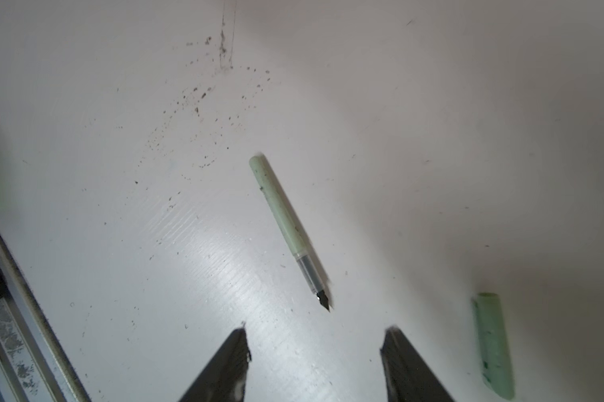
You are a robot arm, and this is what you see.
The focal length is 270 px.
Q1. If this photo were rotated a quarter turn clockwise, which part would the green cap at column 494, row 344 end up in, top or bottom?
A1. bottom

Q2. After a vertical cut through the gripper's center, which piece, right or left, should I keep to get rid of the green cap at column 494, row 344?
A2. left

